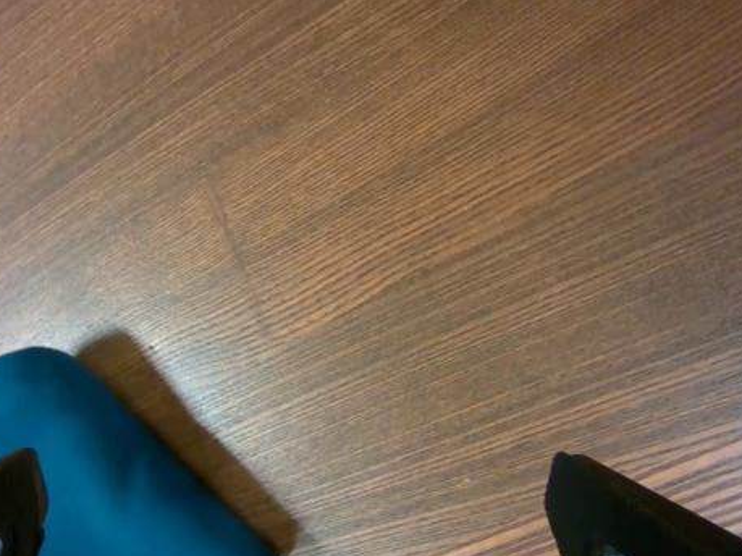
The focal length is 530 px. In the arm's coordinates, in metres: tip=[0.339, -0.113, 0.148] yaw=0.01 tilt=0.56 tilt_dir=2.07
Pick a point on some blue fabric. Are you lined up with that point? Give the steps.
Blue fabric: at (138, 521)
Spot straight below the gripper: (405, 379)
Error right in the image ≈ -0.125 m
Error up in the image ≈ -0.070 m
Image right, in the arm's axes = (cos(yaw), sin(yaw)) = (cos(0.01), sin(0.01)) = (1.000, 0.010)
Image up, in the arm's axes = (-sin(yaw), cos(yaw)) = (-0.010, 1.000)
Move = error right × image right + error up × image up = -0.125 × (1.000, 0.010) + (-0.070) × (-0.010, 1.000) = (-0.124, -0.071) m
New position = tip + move = (0.339, -0.113) + (-0.124, -0.071) = (0.215, -0.184) m
Length of the move = √((-0.124)² + (-0.071)²) = 0.143 m
Lined up (within 0.02 m)? 0.143 ≥ 0.02, so no
